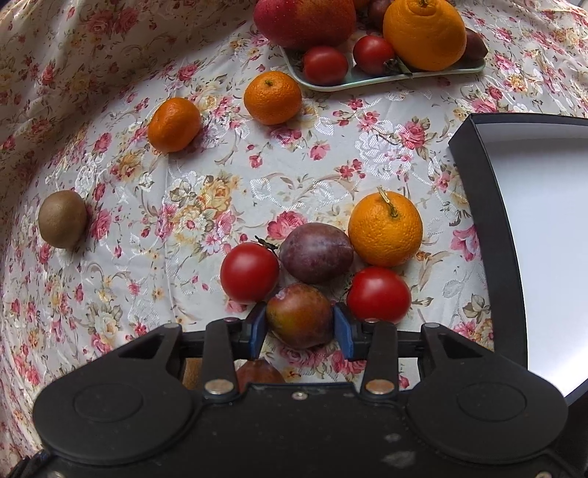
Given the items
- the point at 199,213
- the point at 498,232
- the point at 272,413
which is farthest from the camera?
the point at 199,213

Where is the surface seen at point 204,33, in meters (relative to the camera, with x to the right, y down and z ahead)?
(-0.102, -0.219, 0.214)

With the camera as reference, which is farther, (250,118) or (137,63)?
(137,63)

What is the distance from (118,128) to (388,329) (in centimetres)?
27.7

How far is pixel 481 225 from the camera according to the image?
0.149 m

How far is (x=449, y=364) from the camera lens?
6.0 centimetres

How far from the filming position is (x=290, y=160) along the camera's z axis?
180 millimetres

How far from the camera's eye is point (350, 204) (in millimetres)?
172

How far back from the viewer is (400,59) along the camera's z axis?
0.168 meters

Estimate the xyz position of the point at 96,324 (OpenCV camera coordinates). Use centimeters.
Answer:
(-17.4, 7.1, 17.7)

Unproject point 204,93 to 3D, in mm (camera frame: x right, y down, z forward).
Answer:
(-82, -124, 197)

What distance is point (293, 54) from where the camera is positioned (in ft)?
0.611

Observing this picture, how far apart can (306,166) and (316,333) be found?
108 millimetres

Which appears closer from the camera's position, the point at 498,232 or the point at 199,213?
the point at 498,232

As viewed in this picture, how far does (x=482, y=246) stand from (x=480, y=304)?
3.9 cm

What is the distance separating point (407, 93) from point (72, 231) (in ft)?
0.974

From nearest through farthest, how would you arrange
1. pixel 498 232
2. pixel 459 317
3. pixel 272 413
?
pixel 272 413
pixel 498 232
pixel 459 317

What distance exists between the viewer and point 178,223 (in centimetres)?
18.2

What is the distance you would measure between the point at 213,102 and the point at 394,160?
0.149m

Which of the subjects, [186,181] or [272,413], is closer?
[272,413]

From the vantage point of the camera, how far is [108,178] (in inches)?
7.54

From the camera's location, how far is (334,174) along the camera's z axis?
176mm

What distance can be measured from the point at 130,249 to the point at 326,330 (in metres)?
0.160
